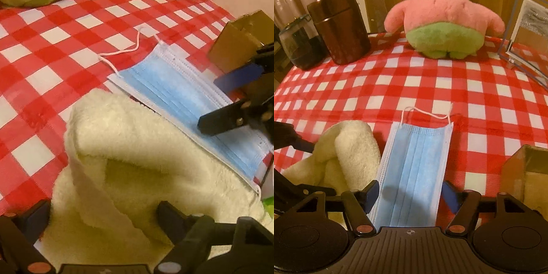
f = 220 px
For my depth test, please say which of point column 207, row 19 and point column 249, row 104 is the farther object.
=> Point column 207, row 19 sits farther back.
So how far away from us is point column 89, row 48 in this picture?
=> Maybe 230 millimeters.
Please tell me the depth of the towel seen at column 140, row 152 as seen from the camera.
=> I'd say 151 millimeters.
